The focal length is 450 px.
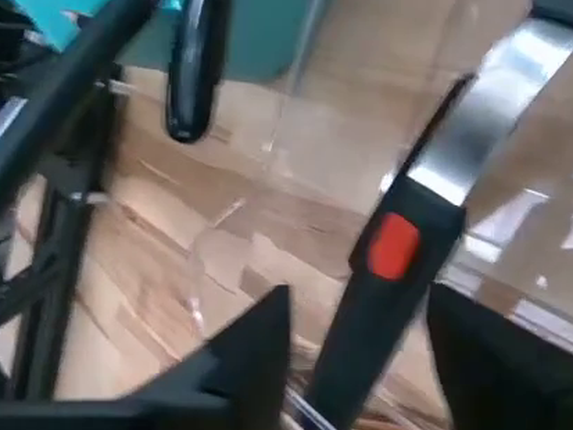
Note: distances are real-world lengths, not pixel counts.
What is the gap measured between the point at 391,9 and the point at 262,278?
0.18 metres

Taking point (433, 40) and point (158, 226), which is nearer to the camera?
point (433, 40)

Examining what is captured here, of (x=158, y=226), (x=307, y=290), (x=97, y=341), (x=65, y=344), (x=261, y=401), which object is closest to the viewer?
(x=261, y=401)

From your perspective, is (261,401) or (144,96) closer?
(261,401)

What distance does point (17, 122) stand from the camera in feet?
0.47

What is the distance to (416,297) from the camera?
12.2 centimetres

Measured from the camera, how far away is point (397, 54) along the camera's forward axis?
241mm

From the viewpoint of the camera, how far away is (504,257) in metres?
0.20

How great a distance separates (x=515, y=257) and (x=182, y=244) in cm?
25.5

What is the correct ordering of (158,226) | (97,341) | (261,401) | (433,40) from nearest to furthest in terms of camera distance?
(261,401)
(433,40)
(158,226)
(97,341)

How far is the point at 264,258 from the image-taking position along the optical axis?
30.7 centimetres

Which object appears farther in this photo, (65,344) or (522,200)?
(65,344)

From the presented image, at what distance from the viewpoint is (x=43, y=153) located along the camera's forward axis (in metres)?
0.15

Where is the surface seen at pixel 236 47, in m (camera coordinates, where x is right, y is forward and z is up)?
(-0.027, 0.255, 0.093)

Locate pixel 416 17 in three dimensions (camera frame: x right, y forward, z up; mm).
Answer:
(69, 234, 105)

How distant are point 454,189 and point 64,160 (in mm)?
425

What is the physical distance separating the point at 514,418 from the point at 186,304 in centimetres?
32.2

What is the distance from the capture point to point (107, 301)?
44.8cm

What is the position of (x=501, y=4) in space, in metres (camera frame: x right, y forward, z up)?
(0.101, 0.204, 0.099)

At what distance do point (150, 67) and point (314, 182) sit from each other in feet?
0.36

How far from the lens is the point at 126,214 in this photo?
1.404 feet

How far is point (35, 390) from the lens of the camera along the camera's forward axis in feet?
1.73

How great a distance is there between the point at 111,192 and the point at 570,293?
1.305 feet
